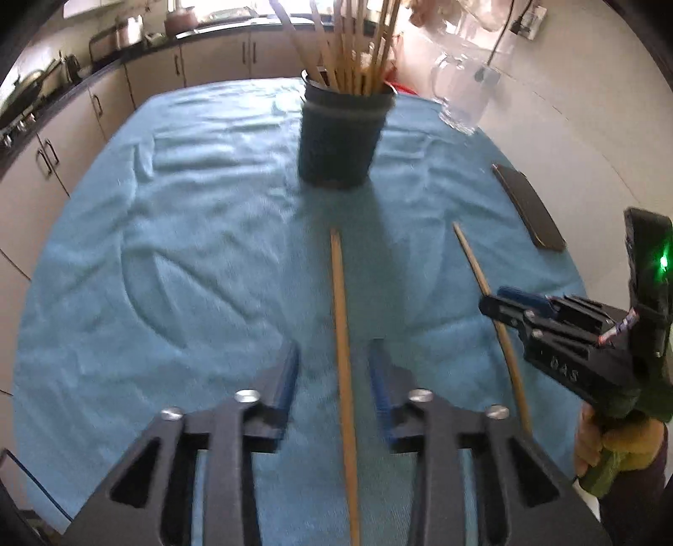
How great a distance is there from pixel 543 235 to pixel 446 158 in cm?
17.8

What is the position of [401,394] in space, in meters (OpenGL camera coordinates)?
(0.023, -0.039, -0.081)

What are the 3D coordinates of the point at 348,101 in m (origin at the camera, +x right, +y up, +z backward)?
(0.010, 0.131, -0.158)

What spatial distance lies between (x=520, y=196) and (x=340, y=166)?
289mm

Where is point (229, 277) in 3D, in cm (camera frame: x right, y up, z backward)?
(-7.8, 0.2, -18.1)

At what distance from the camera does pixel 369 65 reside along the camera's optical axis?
0.178 metres

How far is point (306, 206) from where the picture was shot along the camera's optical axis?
0.742 ft

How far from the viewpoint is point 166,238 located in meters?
0.187

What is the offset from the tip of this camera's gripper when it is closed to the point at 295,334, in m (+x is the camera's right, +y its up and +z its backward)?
(-0.026, -0.002, -0.038)

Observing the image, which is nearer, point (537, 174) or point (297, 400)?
point (297, 400)

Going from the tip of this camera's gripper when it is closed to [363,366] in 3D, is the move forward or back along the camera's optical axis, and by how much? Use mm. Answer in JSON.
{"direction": "forward", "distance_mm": 34}

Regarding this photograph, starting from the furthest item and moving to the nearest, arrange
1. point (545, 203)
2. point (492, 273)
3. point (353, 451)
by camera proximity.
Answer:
1. point (545, 203)
2. point (492, 273)
3. point (353, 451)

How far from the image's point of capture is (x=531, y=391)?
16.5cm

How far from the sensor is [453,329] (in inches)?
7.40

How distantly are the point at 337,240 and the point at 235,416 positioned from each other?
167 millimetres

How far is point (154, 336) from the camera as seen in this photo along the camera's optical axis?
0.486ft

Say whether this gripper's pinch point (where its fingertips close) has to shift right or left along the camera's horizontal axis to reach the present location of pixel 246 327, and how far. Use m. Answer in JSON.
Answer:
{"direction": "left", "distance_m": 0.059}

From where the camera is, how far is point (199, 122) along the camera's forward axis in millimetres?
287

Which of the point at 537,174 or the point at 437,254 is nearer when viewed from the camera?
the point at 437,254

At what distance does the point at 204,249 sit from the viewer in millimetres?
189

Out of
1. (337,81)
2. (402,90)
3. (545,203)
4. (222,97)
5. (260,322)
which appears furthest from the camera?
(402,90)

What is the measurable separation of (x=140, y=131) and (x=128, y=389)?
0.379m

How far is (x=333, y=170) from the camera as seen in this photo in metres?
0.219

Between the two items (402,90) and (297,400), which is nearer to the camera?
(297,400)

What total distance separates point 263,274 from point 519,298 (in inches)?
8.21

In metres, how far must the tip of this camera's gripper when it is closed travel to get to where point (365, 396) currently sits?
0.051

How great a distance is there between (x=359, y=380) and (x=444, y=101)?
0.518 m
